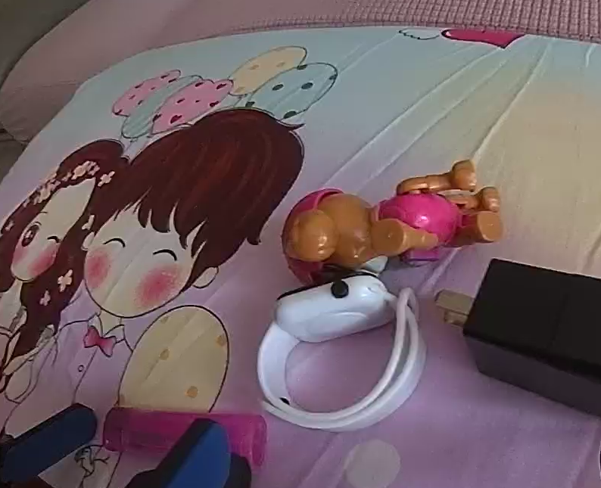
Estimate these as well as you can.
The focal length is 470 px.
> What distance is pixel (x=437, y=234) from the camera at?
About 5.8 in
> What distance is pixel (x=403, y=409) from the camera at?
About 5.7 in
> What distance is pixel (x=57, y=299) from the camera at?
About 10.1 in
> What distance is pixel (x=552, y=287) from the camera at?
About 4.4 in
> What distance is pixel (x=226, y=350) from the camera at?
About 7.3 in
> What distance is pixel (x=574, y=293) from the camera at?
About 4.2 in
